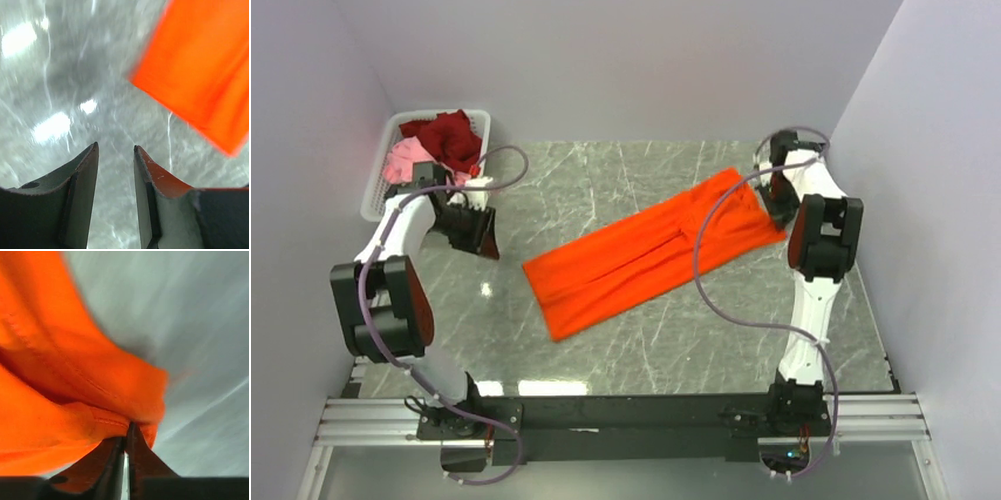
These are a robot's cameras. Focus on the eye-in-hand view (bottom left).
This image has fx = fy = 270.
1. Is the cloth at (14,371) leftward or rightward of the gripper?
For the cloth at (14,371), it's left.
